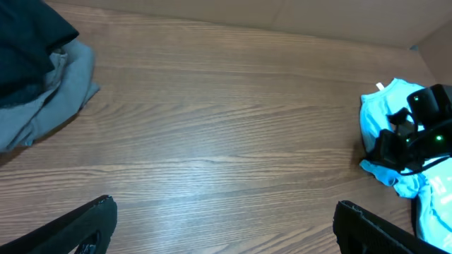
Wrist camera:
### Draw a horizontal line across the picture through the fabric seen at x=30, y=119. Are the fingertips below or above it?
below

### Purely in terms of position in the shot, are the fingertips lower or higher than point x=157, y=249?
higher

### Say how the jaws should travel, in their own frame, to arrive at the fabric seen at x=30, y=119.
left: 29.3 centimeters, then down: 6.6 centimeters, then forward: 23.8 centimeters

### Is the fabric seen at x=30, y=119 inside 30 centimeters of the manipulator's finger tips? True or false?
false

